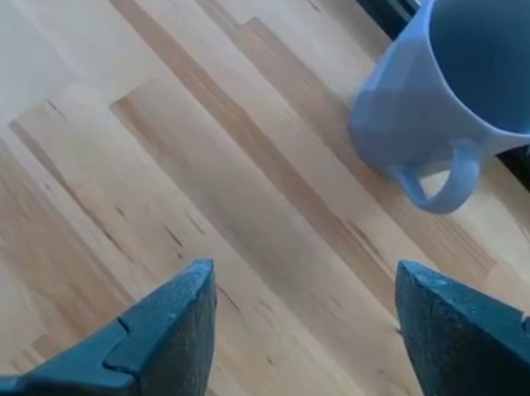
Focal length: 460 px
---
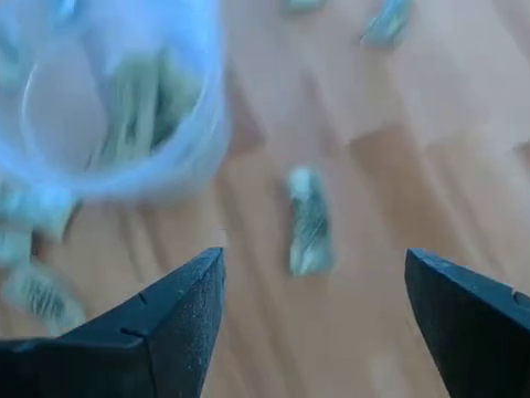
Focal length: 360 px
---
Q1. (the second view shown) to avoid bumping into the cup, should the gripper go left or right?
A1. right

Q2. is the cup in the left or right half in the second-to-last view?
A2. right

